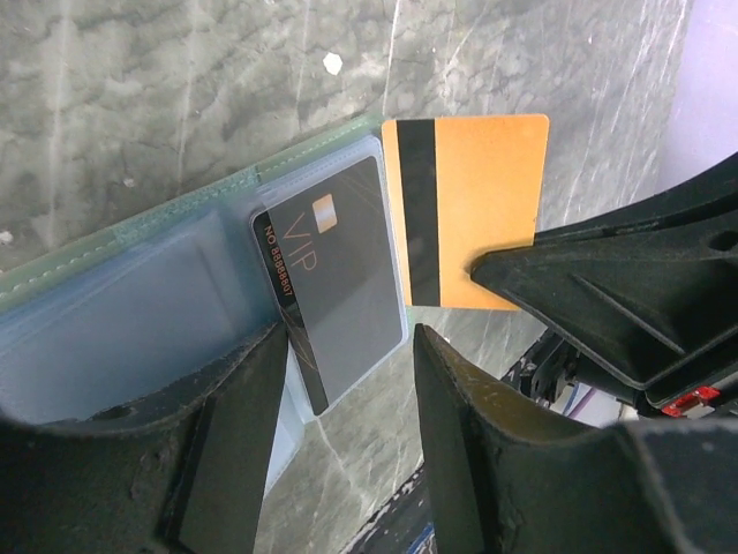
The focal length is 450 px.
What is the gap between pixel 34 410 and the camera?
107 millimetres

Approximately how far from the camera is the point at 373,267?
0.171m

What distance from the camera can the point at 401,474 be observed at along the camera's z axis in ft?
0.848

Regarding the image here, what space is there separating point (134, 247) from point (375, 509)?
0.198m

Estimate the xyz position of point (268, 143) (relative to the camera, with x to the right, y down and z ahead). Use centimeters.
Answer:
(-3.1, -4.2, 13.8)

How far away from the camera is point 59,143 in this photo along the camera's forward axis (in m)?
0.100

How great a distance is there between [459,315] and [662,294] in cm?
11.1

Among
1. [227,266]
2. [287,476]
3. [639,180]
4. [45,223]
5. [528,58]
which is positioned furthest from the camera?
[639,180]

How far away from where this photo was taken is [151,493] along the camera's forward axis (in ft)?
0.202

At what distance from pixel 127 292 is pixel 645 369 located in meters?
0.182

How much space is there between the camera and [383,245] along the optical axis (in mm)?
175

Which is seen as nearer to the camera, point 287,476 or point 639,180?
point 287,476

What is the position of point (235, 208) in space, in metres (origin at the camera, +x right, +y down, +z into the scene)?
(-0.039, -0.021, 0.134)

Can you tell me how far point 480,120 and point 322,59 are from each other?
54 millimetres

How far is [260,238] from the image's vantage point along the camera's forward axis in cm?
13.5

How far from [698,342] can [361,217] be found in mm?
127

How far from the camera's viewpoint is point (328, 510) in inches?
8.45

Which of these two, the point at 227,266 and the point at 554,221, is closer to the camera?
the point at 227,266

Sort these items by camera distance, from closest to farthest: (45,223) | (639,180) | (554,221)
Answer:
(45,223) < (554,221) < (639,180)

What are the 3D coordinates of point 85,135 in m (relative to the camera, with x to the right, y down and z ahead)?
(-0.065, -0.033, 0.103)

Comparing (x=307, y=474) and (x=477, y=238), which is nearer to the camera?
(x=477, y=238)

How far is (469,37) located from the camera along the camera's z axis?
0.196 m
